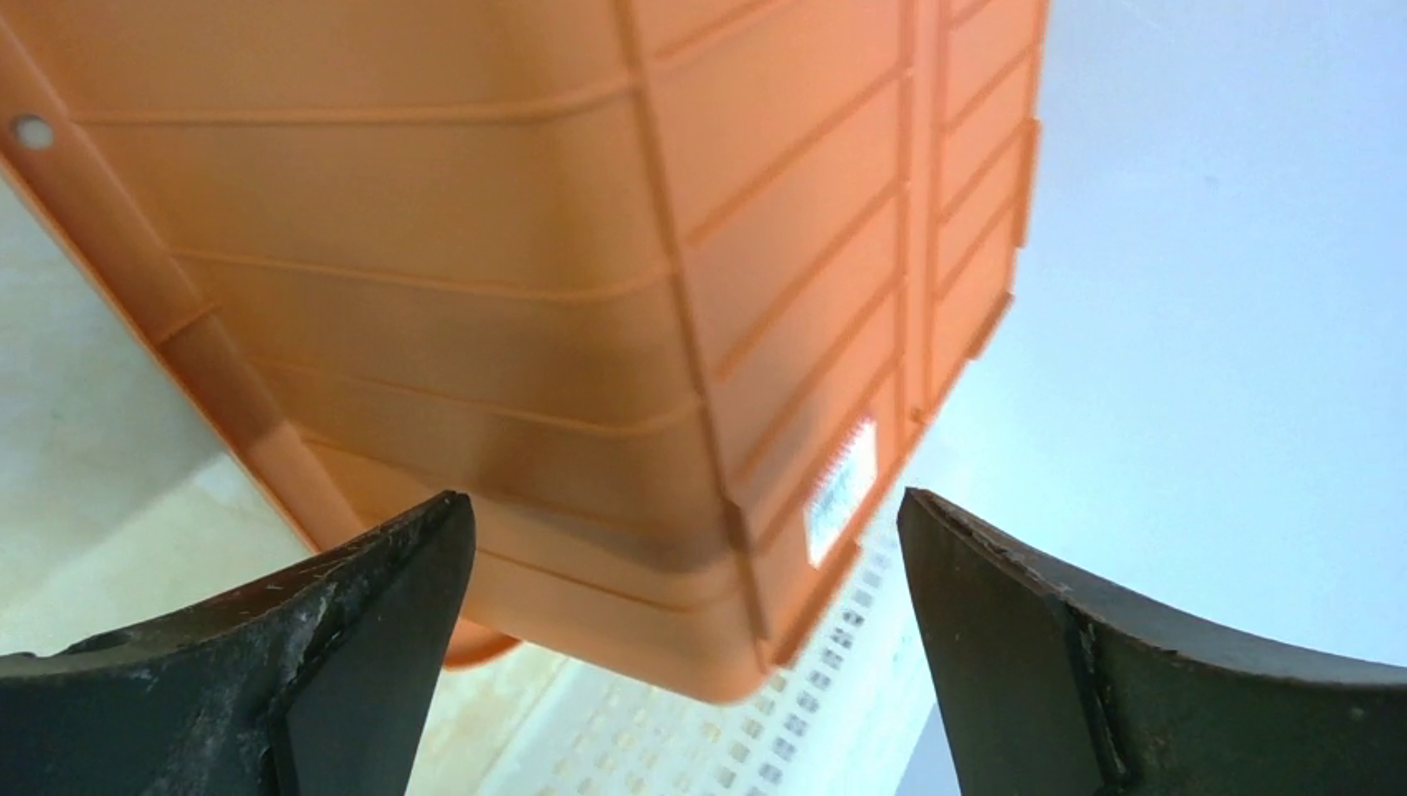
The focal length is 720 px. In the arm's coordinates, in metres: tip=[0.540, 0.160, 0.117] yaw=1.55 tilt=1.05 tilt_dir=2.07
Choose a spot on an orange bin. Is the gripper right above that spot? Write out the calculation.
Orange bin: pixel (555, 256)
Spot straight below the gripper: (684, 501)
Gap right in the picture ≈ -0.034 m
Gap up in the picture ≈ 0.058 m
Picture right, in the arm's axes = (cos(yaw), sin(yaw)) = (cos(1.55), sin(1.55)) = (0.021, 1.000)
Picture up, in the arm's axes = (-sin(yaw), cos(yaw)) = (-1.000, 0.021)
Move = gap right × picture right + gap up × picture up = -0.034 × (0.021, 1.000) + 0.058 × (-1.000, 0.021) = (-0.059, -0.033) m
New position = tip + move = (0.540, 0.160) + (-0.059, -0.033) = (0.481, 0.127) m
Length of the move = √((-0.059)² + (-0.033)²) = 0.068 m
Lined up (within 0.02 m)? 0.068 ≥ 0.02, so no
